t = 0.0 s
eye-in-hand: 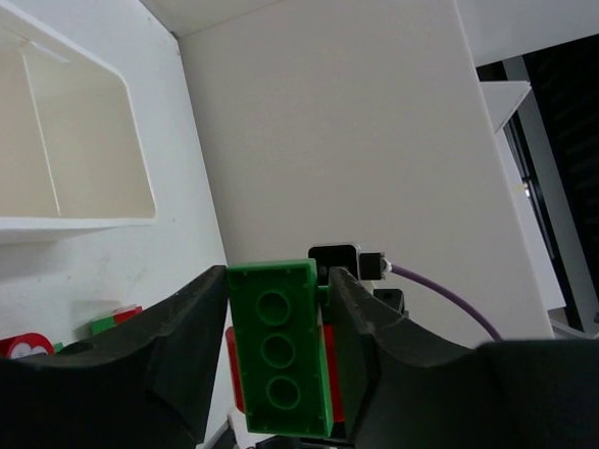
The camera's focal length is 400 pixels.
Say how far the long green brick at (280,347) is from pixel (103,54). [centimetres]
52.2
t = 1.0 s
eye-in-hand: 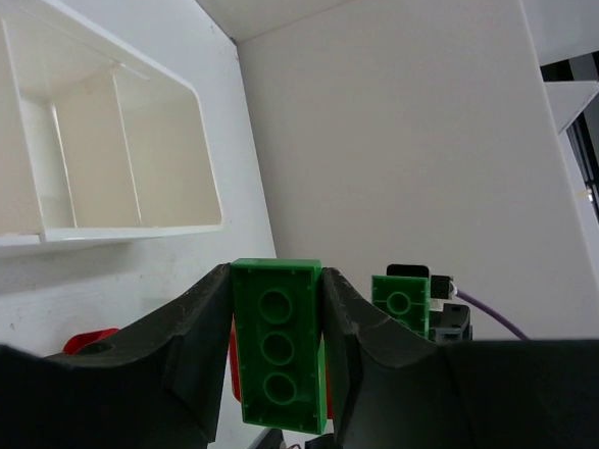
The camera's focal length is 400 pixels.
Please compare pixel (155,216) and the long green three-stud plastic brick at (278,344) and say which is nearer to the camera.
long green three-stud plastic brick at (278,344)
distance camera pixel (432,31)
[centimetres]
76.5
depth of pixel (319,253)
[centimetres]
80.3
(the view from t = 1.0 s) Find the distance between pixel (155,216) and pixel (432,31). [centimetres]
65.6
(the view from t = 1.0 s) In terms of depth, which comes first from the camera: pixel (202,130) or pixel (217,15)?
pixel (202,130)
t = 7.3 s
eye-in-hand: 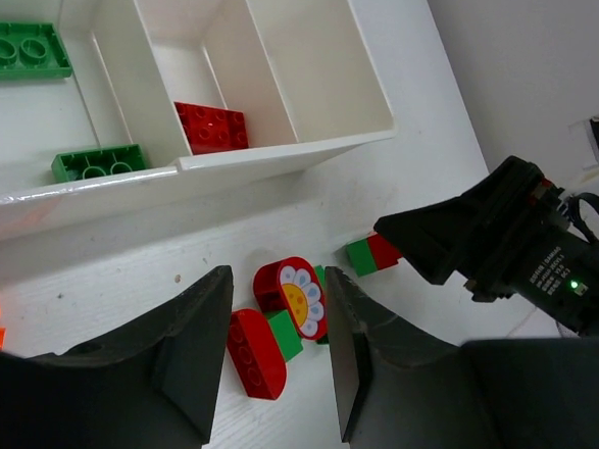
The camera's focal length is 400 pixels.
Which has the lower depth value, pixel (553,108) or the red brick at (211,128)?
red brick at (211,128)
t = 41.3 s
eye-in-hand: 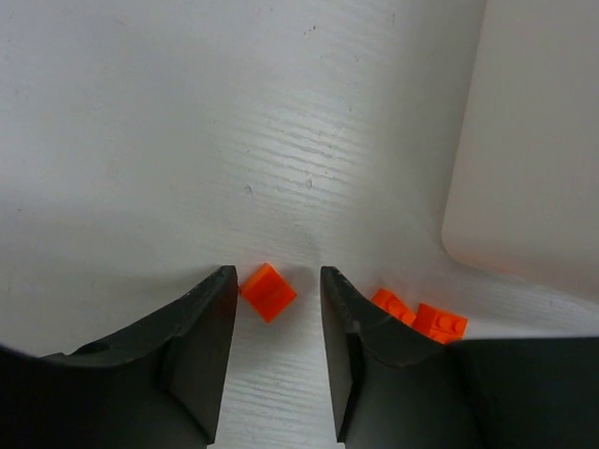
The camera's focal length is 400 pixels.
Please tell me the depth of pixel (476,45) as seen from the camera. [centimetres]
17.3
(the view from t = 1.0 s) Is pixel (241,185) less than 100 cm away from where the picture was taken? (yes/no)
yes
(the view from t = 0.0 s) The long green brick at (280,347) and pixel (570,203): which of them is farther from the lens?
pixel (570,203)
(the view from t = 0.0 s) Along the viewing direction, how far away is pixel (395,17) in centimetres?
77.2
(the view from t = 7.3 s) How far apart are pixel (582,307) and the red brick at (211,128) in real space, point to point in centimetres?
27.4
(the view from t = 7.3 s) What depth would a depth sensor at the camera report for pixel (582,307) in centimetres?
25.0
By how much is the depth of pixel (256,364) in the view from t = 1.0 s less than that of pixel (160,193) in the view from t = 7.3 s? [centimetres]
8.5
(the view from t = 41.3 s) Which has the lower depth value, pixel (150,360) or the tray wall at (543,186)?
pixel (150,360)
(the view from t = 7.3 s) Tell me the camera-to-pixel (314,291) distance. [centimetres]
30.0
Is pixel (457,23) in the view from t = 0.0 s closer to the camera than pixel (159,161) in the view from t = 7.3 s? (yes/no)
no
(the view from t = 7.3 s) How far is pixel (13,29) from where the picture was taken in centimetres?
23.3
